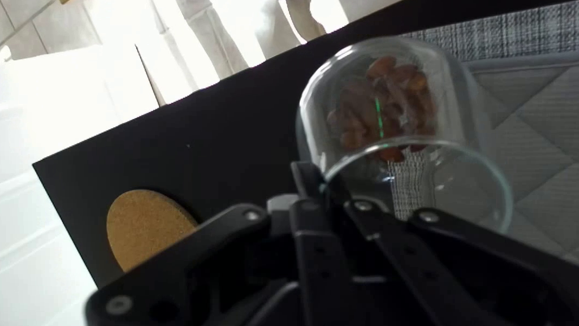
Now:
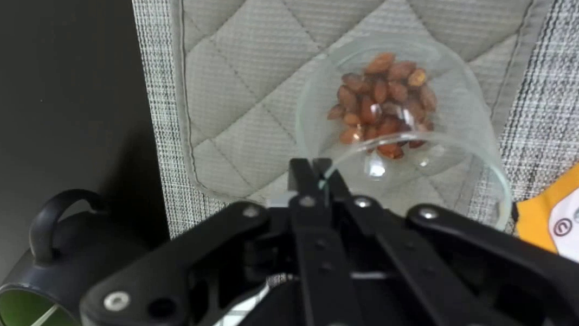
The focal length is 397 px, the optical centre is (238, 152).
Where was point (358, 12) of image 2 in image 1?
out of view
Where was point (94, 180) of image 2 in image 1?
hidden
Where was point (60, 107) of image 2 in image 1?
hidden
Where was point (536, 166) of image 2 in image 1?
out of view
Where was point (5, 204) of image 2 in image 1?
hidden
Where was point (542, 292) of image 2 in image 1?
on the gripper
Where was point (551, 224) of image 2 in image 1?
out of view
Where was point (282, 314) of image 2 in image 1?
on the gripper
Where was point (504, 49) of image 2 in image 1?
out of view
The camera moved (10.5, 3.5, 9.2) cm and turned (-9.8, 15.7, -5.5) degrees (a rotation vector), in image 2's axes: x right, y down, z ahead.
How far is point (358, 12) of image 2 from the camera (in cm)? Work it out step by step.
Same point in image 1: out of view, so can't triangulate
Estimated depth ≈ 23.1 cm
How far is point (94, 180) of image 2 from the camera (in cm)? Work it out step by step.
Same point in image 1: hidden, so can't triangulate
Estimated depth ≈ 36.9 cm
